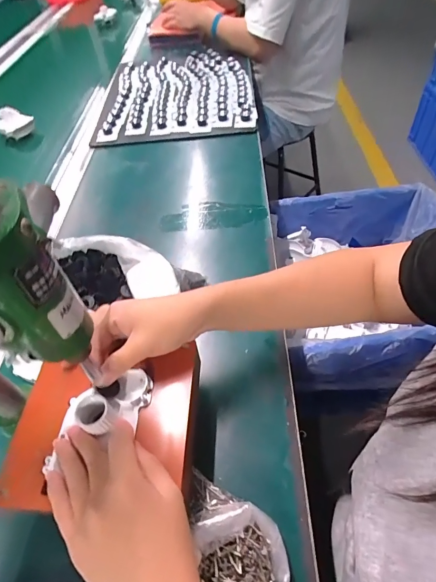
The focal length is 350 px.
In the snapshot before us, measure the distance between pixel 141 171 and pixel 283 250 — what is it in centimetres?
35.7

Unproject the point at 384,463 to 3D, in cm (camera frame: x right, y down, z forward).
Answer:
(13.5, 14.0, 28.3)

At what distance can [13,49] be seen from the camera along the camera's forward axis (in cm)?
130.2

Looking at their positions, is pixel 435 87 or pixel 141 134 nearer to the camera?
pixel 141 134

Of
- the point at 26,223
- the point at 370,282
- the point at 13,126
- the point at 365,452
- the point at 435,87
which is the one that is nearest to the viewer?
the point at 26,223

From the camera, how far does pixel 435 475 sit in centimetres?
23.2

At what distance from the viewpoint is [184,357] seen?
1.083 feet

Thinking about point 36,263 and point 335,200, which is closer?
point 36,263

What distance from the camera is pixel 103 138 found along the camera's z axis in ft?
2.397

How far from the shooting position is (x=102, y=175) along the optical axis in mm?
643

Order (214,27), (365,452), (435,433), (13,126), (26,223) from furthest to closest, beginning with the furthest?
(214,27) > (13,126) > (365,452) > (435,433) > (26,223)

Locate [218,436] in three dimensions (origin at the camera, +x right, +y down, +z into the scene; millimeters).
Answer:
(0, 151, 358)

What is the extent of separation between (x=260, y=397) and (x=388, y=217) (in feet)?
2.164

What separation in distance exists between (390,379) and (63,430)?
540 millimetres

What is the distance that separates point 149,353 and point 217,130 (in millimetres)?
575

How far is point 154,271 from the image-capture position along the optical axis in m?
0.428

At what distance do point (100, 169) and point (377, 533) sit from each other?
0.655 meters

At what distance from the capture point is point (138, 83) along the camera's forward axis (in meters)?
0.862

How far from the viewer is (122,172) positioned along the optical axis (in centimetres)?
66.1

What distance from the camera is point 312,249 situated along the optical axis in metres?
0.842

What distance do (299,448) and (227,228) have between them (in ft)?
1.085

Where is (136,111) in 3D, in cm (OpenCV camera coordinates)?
(-18.2, -39.6, 77.1)

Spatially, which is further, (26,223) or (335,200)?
(335,200)
